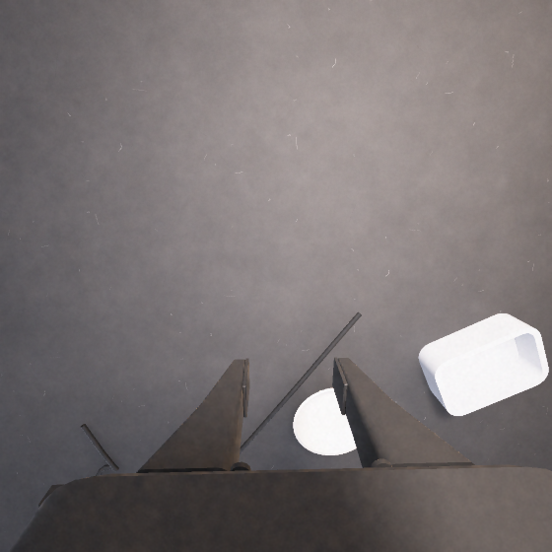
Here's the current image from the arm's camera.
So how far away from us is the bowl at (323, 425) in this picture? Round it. Maybe 0.36 meters.
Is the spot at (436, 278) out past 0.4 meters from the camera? No
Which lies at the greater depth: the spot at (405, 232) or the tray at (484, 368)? That's the tray at (484, 368).
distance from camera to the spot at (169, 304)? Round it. I'd say 0.31 meters.
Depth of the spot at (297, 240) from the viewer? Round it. I'd say 0.30 meters.
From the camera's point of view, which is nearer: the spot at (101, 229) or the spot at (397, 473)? The spot at (397, 473) is closer.
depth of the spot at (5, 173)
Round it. That's 0.27 meters.
